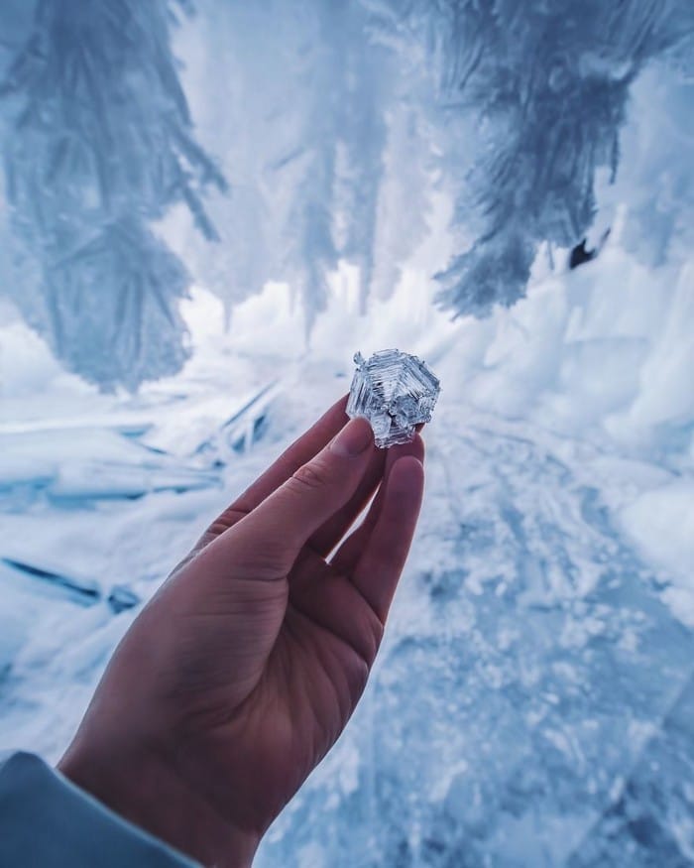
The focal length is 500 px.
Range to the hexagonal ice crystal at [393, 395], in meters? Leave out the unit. 0.165
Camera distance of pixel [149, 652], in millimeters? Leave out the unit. 134
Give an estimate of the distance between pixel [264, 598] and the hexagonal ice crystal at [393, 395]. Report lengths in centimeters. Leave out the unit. 7.6
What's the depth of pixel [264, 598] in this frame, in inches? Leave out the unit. 5.7
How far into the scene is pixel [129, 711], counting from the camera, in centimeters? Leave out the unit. 12.9
